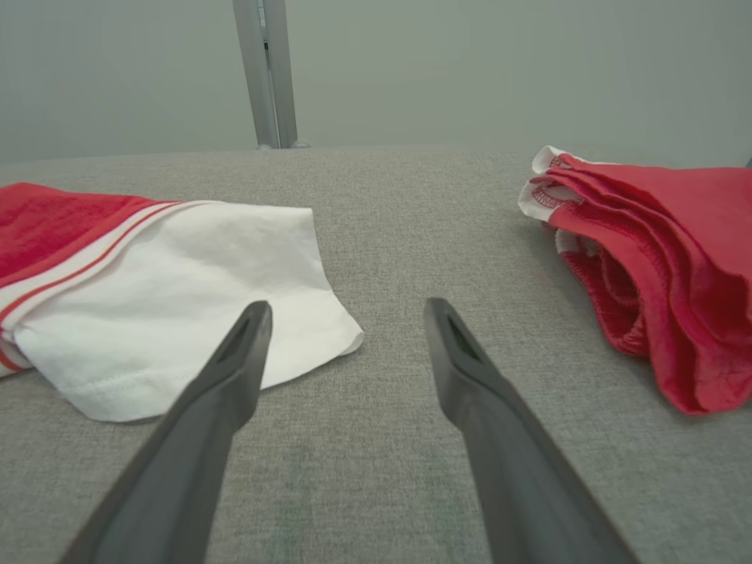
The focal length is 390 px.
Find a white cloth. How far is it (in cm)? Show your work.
Pixel: (119, 339)
Edge pixels: (44, 375), (320, 259)
Span in pixels = √((320 − 44)² + (375 − 259)²) = 299 px
Physical span ≈ 12.1 cm
Depth = focal length × physical span / span in pixels = 390 × 12.1 / 299 = 15.8 cm
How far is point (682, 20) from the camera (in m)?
0.50
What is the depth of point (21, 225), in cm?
17.6
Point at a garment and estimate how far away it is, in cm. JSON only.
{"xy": [92, 287], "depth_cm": 15.6}
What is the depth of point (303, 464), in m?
0.14
